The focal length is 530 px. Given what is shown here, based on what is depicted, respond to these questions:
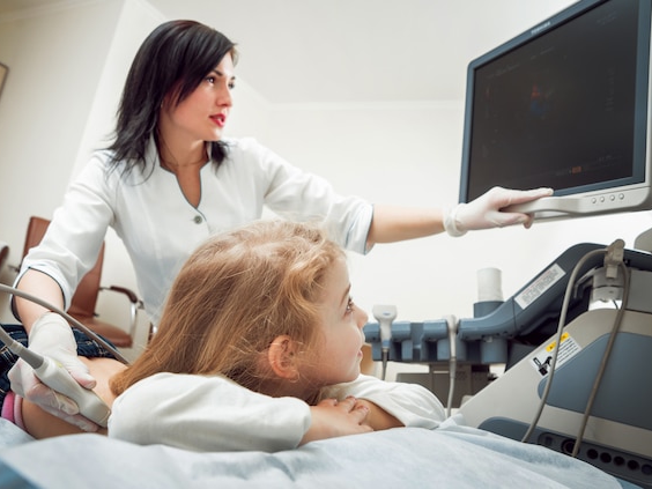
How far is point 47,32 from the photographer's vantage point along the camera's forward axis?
3.92 m

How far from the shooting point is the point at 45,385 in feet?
2.15

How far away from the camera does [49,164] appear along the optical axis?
3513 mm

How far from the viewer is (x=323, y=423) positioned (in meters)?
0.61

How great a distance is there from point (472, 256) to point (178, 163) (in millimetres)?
2607

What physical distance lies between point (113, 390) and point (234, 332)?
223 mm

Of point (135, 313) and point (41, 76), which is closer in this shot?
point (135, 313)

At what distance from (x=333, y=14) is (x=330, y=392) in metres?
3.15

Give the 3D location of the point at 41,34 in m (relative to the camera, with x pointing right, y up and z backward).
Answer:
(-2.13, 1.58, -3.97)

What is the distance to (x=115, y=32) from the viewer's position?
137 inches

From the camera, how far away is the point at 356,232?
1.41m

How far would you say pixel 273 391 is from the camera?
28.3 inches

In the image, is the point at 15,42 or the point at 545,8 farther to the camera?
the point at 15,42

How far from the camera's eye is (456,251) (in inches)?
146

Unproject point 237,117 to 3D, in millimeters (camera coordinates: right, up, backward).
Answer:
(-721, 1037, -4343)

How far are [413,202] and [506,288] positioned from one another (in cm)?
92

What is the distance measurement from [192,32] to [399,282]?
8.89 ft

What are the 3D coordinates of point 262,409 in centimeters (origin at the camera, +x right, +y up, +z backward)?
(-6, -16, -51)

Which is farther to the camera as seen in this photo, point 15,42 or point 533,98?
point 15,42

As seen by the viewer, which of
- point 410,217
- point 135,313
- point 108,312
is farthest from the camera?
point 108,312

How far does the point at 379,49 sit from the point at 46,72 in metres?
2.38

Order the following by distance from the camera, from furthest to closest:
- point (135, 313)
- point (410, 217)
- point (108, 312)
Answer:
1. point (108, 312)
2. point (135, 313)
3. point (410, 217)

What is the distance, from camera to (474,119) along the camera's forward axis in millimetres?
1263
